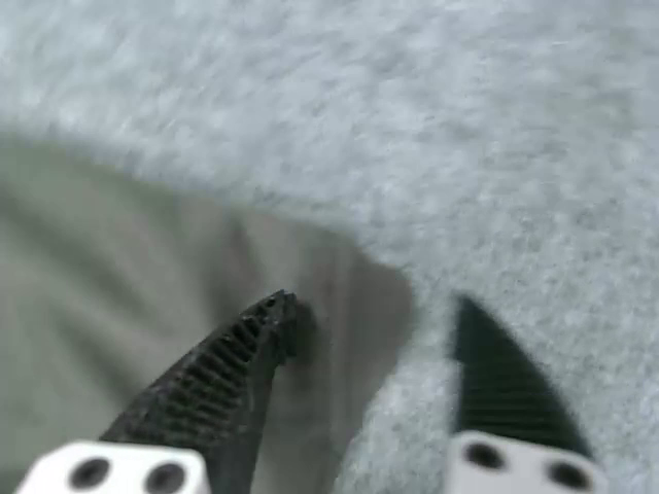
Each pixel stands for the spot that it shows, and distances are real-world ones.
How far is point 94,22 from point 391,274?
0.12 meters

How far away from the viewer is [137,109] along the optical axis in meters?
0.15

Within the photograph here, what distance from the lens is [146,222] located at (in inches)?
5.65

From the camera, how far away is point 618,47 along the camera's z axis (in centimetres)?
15.4

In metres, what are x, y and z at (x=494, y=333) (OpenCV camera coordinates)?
(0.039, 0.021, 0.108)

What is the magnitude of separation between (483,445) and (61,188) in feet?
0.45

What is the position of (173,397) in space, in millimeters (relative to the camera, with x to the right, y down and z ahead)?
(-29, 30, 91)

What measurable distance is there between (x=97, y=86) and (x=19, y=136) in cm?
2.9

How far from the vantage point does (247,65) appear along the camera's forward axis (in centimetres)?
14.6

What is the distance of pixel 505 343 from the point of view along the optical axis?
104 millimetres

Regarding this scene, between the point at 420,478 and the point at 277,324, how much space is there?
90mm

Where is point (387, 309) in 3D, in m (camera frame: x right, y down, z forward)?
(0.022, 0.023, 0.159)

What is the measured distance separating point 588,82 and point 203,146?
12.7 cm

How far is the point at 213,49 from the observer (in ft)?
0.48

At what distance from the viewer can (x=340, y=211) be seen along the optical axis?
0.504ft

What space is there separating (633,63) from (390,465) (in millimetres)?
159

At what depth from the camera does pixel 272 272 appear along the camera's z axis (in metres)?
0.15

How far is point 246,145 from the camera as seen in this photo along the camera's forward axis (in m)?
0.15
